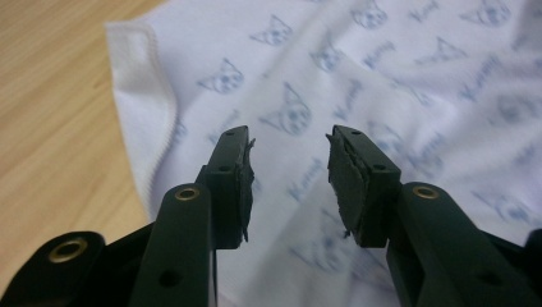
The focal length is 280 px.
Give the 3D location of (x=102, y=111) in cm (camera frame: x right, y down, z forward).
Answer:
(-11.8, -2.9, 19.3)

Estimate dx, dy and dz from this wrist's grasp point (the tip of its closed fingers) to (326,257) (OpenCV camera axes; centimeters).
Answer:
(2.3, 5.7, 3.2)

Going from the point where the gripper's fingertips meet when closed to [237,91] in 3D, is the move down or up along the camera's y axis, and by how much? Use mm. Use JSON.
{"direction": "up", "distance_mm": 38}

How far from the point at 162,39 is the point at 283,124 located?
125mm

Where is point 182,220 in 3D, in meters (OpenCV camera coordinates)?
(-0.021, 0.015, 0.064)

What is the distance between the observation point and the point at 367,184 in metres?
0.076

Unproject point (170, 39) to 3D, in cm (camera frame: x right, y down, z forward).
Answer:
(-7.9, -9.0, 21.6)

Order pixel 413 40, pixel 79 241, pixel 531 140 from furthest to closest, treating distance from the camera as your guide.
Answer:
pixel 413 40 > pixel 531 140 > pixel 79 241

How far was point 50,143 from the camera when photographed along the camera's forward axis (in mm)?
187

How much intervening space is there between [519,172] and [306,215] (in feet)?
0.387

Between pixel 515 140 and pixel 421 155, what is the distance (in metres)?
0.055

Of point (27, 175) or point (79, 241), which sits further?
point (27, 175)

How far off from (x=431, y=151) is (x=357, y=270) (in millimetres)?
80

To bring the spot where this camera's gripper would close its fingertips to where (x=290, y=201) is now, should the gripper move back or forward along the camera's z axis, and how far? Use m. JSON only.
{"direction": "forward", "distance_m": 0.046}

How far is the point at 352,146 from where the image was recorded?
0.090 metres

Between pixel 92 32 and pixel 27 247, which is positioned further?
pixel 92 32

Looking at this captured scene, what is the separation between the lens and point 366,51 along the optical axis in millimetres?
193

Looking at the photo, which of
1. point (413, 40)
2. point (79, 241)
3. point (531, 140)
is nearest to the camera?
point (79, 241)

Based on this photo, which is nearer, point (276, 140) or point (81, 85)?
point (276, 140)

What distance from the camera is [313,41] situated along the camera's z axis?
0.200 metres

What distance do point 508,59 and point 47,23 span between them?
14.18 inches

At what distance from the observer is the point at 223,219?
0.262ft

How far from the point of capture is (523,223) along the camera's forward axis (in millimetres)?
138

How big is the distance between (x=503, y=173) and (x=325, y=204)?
98mm

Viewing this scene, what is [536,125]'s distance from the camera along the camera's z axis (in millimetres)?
160

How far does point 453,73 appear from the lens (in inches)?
7.08

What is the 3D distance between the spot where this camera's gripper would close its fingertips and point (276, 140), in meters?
0.062
